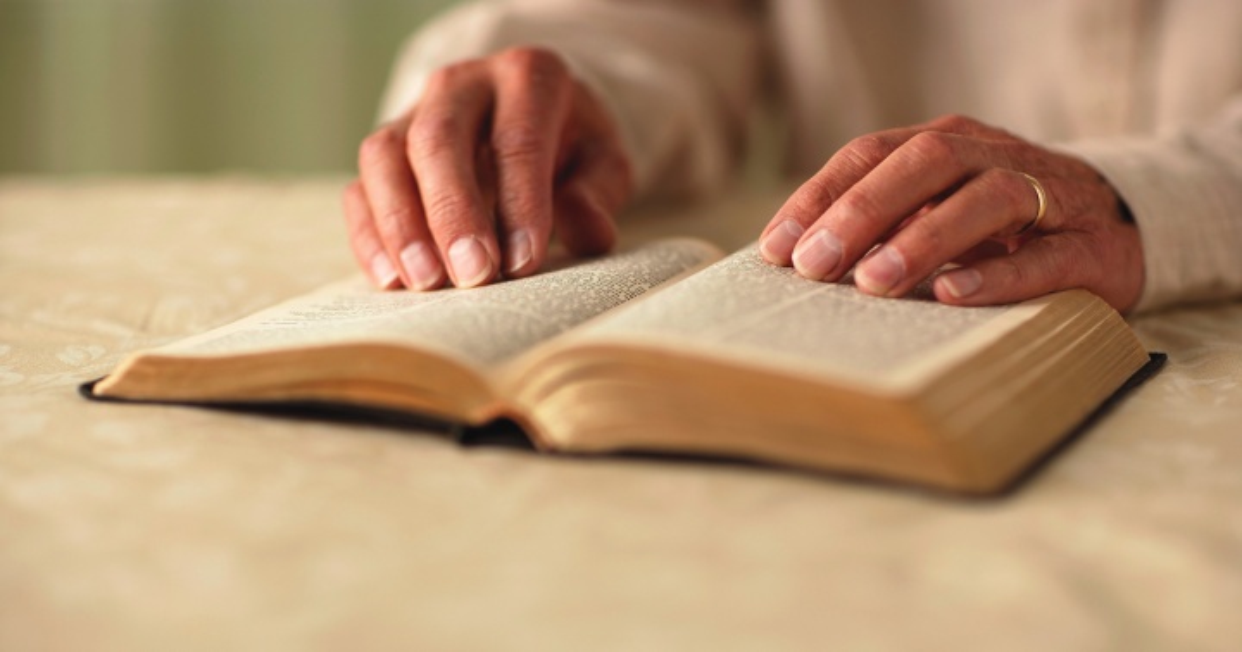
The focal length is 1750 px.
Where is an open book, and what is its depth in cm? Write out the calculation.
Pixel: (689, 361)
Endpoints: (128, 361), (1137, 369)
Apparent size = √((1137 - 128)² + (369 - 361)²) = 1009 px
Actual size ≈ 29.0 cm
Depth = focal length · actual size / apparent size = 1750 · 29.0 / 1009 = 50.3 cm
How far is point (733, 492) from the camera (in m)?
0.475
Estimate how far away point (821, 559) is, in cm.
44.6
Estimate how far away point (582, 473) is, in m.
0.491
